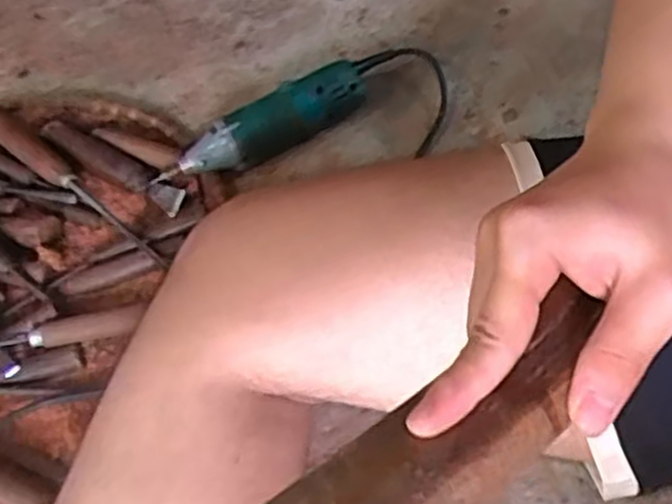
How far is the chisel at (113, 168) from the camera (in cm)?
69.9
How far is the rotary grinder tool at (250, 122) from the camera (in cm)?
69.2
